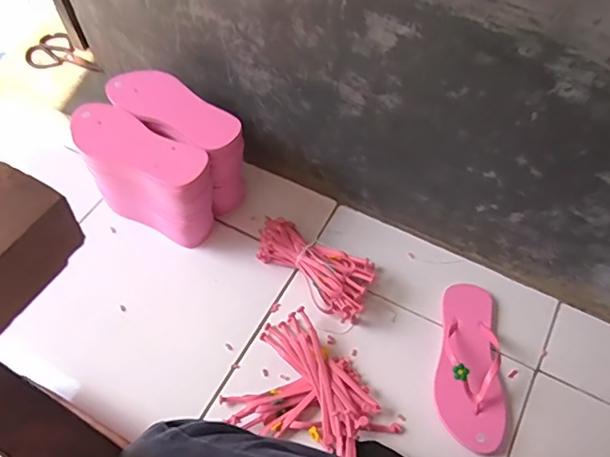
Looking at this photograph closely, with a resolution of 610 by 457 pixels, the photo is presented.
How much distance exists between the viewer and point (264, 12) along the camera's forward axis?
686 millimetres

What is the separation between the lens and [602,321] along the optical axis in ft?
2.53

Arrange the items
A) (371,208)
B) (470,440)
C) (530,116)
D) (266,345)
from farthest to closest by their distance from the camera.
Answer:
1. (371,208)
2. (266,345)
3. (470,440)
4. (530,116)

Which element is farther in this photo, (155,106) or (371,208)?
(371,208)

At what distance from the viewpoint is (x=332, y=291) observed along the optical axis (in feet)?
2.53

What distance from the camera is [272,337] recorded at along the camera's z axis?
0.78 m

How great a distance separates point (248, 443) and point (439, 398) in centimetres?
37.5

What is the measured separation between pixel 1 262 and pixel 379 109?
22.41 inches

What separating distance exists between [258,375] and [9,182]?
567 mm

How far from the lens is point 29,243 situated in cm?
24.1

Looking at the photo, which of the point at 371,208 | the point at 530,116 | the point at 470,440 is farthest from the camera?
the point at 371,208

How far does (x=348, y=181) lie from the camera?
87.0 centimetres

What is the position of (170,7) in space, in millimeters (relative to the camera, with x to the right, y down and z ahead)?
(-203, -334, 772)

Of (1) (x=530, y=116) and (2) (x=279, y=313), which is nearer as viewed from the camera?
(1) (x=530, y=116)

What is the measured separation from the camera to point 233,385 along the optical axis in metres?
0.75

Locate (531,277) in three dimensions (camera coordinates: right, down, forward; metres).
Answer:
(0.357, 0.078, 0.803)

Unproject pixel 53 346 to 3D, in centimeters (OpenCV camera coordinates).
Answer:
(-37.2, 17.4, 75.5)

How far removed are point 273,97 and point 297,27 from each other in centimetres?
14.5

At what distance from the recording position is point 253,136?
2.968 feet

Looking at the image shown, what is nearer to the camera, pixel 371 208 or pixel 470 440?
pixel 470 440

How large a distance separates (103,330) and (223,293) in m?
0.19

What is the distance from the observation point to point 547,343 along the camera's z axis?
0.76 meters

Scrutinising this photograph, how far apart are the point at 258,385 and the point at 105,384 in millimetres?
219
